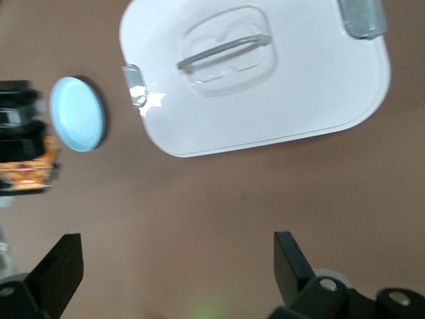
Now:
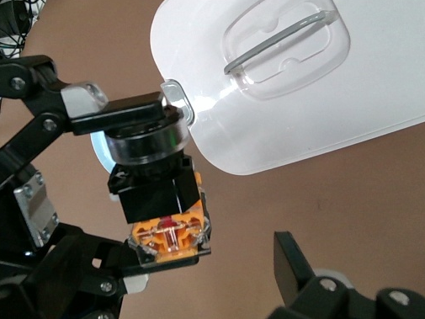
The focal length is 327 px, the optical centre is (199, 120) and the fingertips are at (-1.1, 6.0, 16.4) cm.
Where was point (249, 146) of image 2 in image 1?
[188, 133]
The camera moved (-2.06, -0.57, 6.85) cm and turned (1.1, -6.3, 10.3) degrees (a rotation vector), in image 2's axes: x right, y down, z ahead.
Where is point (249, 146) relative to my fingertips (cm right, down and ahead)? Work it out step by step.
In image 1: (188, 133)
Lens distortion: small
Without the rotation = (188, 133) rotated by (-1.1, 6.3, -10.3) degrees = (227, 138)
Shift in x = 227 − 249 = -22 px
Pixels from centre = 227 − 199 = 28 px
Depth = (focal length × move right − pixels from centre × move ahead) ÷ shift = (327 × (-2.06) − 28 × 6.85) ÷ (-22) = (-673.62 − 191.8) ÷ (-22) = -865.42 ÷ (-22) = 39.3 cm
Right of the camera = (x − centre x) × depth ÷ focal length = (249 − 199) × 39.3 ÷ 327 = 6.0 cm
Down from the camera = (y − centre y) × depth ÷ focal length = (146 − 120) × 39.3 ÷ 327 = 3.1 cm
From the fingertips = (right, down, depth) − fingertips = (6.0, 3.1, 39.3) − (-1.1, 6.0, 16.4) = (7.1, -2.9, 22.9) cm
Between the fingers? no
